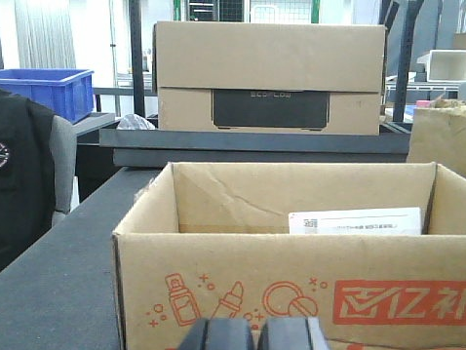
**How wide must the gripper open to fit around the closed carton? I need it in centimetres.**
21

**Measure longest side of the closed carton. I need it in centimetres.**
46

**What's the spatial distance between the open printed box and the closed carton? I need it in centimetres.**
82

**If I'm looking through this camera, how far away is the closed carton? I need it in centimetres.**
98

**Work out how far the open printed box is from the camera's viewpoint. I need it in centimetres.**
23

